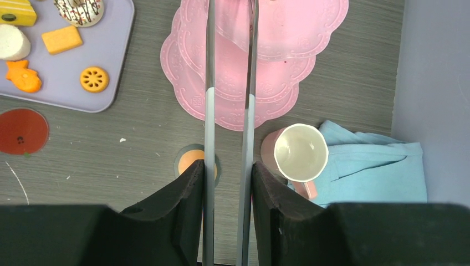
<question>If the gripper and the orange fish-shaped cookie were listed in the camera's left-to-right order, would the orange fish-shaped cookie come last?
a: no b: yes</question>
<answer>a</answer>
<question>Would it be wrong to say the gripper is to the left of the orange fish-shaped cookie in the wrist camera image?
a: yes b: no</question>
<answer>a</answer>
